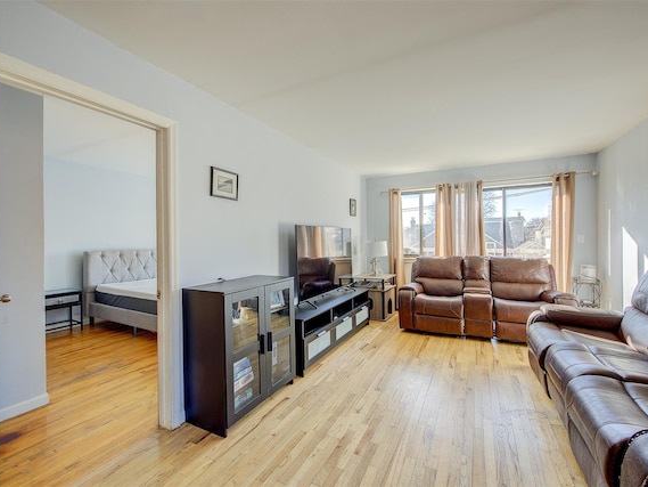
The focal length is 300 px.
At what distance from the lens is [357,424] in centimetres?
196

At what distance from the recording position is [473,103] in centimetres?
247

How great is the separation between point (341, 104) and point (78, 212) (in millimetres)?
4202

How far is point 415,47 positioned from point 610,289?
3.91 m

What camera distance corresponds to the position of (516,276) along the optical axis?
3.80 metres

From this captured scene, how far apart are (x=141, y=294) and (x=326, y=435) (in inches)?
112

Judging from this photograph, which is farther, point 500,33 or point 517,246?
point 517,246

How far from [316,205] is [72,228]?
3512 millimetres

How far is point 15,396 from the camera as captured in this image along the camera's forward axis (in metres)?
2.14

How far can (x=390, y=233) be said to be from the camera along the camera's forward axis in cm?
531

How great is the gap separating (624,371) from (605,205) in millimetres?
3106

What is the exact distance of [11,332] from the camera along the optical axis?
216cm

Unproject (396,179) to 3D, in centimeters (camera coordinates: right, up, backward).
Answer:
(130, 114, -531)

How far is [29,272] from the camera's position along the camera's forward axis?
7.36ft

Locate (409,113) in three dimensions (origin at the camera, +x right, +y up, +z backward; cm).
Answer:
(77, 117, -269)

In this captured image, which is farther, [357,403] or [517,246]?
[517,246]

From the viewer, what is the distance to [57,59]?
4.86 feet

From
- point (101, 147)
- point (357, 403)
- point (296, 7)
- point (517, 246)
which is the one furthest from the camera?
point (517, 246)

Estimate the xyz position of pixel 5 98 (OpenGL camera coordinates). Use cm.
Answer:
(-222, 101, -213)

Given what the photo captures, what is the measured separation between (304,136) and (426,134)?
1.32 metres

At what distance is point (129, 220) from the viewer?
5024mm

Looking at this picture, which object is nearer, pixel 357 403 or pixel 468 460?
pixel 468 460

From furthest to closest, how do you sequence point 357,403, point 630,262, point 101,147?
point 101,147
point 630,262
point 357,403
